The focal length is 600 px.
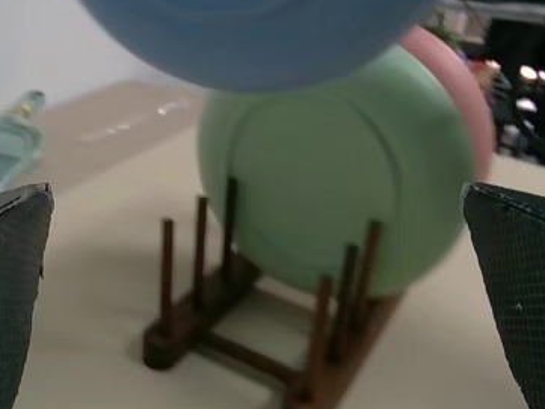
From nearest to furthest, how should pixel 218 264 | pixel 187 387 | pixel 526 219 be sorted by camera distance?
pixel 526 219 → pixel 187 387 → pixel 218 264

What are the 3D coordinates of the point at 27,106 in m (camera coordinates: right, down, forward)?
(-0.286, -0.114, 0.665)

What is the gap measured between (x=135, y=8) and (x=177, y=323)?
8.37 inches

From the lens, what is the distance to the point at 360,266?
386 millimetres

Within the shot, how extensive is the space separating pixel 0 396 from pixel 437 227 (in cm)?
32.2

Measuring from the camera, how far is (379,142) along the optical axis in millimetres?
355

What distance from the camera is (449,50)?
412 mm

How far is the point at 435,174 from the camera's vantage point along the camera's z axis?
1.171ft

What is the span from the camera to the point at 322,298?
31.4cm

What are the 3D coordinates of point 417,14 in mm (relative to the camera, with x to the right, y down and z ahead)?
(54, -72, 228)

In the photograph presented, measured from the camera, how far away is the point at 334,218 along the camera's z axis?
0.386 m

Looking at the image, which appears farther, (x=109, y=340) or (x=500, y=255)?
(x=109, y=340)

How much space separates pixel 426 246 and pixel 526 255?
293 mm

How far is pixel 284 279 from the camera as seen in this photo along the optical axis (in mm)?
427

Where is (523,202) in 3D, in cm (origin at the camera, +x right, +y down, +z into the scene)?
(3.6, 0.0, 9.1)

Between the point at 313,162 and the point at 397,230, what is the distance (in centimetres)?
6.5

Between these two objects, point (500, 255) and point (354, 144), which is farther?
point (354, 144)

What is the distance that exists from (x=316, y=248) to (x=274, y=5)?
0.207 meters

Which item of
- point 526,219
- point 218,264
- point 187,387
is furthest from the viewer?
point 218,264

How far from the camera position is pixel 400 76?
1.133ft

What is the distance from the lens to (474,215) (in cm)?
10.5

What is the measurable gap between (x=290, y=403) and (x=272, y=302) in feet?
0.382

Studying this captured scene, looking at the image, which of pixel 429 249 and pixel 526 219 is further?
pixel 429 249
